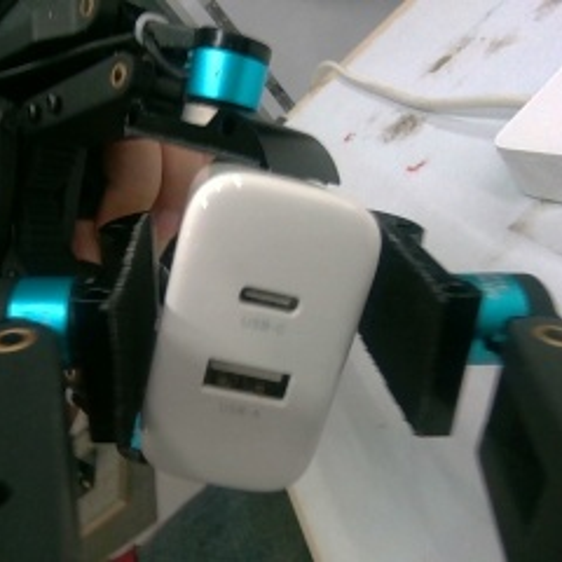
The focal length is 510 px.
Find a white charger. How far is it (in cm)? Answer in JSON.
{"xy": [279, 242], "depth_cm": 8.6}
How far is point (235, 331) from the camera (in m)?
0.089
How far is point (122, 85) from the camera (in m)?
0.117
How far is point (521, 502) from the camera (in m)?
0.071
